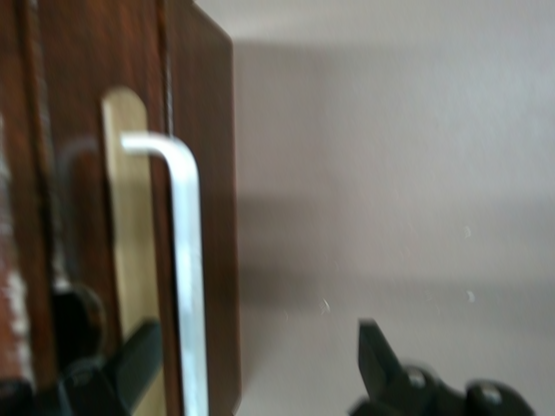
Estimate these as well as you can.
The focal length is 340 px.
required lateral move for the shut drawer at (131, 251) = Left.
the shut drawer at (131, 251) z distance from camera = 0.16 m.
